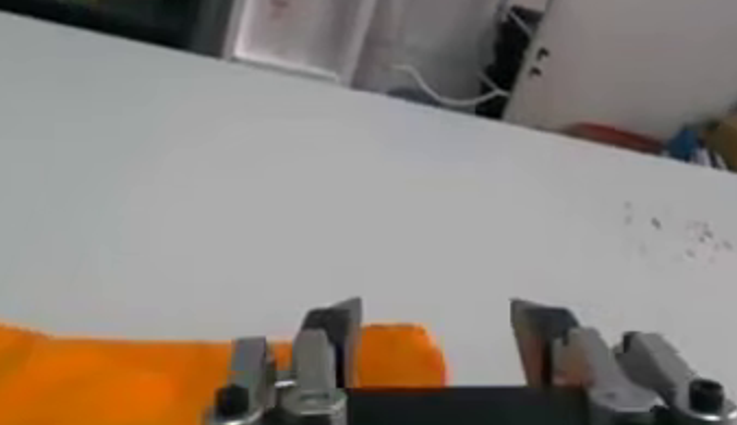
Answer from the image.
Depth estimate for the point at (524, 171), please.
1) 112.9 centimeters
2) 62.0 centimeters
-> 2) 62.0 centimeters
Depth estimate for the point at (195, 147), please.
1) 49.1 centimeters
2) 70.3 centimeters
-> 1) 49.1 centimeters
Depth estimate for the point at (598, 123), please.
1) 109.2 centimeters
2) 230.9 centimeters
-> 2) 230.9 centimeters
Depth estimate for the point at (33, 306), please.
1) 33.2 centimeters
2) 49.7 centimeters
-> 1) 33.2 centimeters
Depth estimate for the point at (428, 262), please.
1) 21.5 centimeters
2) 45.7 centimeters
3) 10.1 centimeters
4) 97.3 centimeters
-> 2) 45.7 centimeters
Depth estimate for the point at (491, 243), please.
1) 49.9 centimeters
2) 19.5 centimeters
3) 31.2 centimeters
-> 1) 49.9 centimeters
